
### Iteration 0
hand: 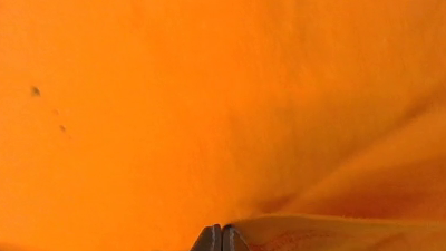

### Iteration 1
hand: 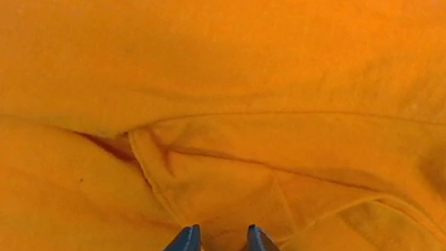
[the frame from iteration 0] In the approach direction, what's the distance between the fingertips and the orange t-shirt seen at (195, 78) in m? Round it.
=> 0.05m
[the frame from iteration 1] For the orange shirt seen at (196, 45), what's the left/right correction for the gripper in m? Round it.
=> 0.01m to the left
